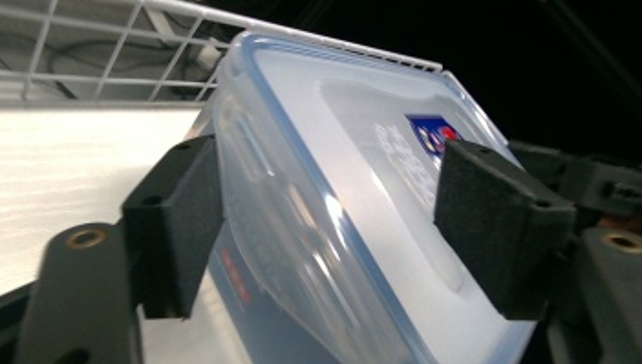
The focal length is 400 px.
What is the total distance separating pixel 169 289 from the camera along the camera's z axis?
0.250ft

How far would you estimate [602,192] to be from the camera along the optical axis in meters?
0.219

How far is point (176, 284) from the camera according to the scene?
76 mm

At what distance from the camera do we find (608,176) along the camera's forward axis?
216mm

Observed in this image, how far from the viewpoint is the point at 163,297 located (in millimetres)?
77
